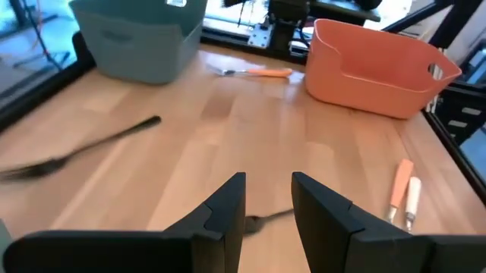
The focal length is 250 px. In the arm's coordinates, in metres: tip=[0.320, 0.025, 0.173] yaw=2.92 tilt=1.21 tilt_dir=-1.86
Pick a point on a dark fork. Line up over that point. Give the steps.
Dark fork: at (34, 171)
Where the gripper would land: below the image
Error right in the image ~ -0.238 m
Error up in the image ~ 0.126 m
Image right, in the arm's axes = (cos(yaw), sin(yaw)) = (cos(2.92), sin(2.92)) = (-0.976, 0.220)
Image up, in the arm's axes = (-sin(yaw), cos(yaw)) = (-0.220, -0.976)
Move = error right * image right + error up * image up = -0.238 * (-0.976, 0.220) + 0.126 * (-0.220, -0.976) = (0.205, -0.175) m
New position = tip + move = (0.320, 0.025) + (0.205, -0.175) = (0.525, -0.150) m
Distance to move = sqrt(0.205**2 + (-0.175)**2) = 0.270 m
Lined up to begin with (within 0.02 m)? 0.270 >= 0.02, so no
